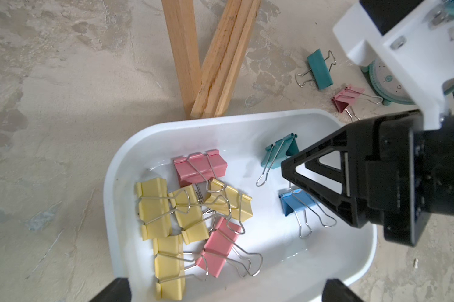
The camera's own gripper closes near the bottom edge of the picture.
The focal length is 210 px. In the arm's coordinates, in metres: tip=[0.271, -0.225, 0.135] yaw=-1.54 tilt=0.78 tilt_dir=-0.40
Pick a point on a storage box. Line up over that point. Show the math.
Storage box: at (262, 295)
Going straight down, the gripper lands at: (184, 255)
Gap right in the image ≈ 0.073 m
Gap up in the image ≈ -0.037 m
Image right, in the arm's axes = (cos(yaw), sin(yaw)) = (cos(-1.54), sin(-1.54)) = (0.031, -1.000)
Image up, in the arm's axes = (-sin(yaw), cos(yaw)) = (1.000, 0.031)
Move = gap right * image right + gap up * image up = 0.073 * (0.031, -1.000) + (-0.037) * (1.000, 0.031) = (-0.035, -0.074) m
Target = tip + move = (0.271, -0.225) + (-0.035, -0.074) = (0.236, -0.299) m
Distance to move = sqrt((-0.035)^2 + (-0.074)^2) = 0.082 m
Already lined up (within 0.02 m)? 0.082 >= 0.02, so no
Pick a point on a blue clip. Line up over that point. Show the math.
Blue clip: at (289, 203)
Going straight down, the gripper lands at: (184, 255)
Gap right in the image ≈ 0.120 m
Gap up in the image ≈ 0.048 m
Image right, in the arm's axes = (cos(yaw), sin(yaw)) = (cos(-1.54), sin(-1.54)) = (0.031, -1.000)
Image up, in the arm's axes = (-sin(yaw), cos(yaw)) = (1.000, 0.031)
Move = gap right * image right + gap up * image up = 0.120 * (0.031, -1.000) + 0.048 * (1.000, 0.031) = (0.052, -0.119) m
Target = tip + move = (0.271, -0.225) + (0.052, -0.119) = (0.323, -0.344) m
Distance to move = sqrt(0.052^2 + (-0.119)^2) = 0.130 m
Already lined up (within 0.02 m)? 0.130 >= 0.02, so no
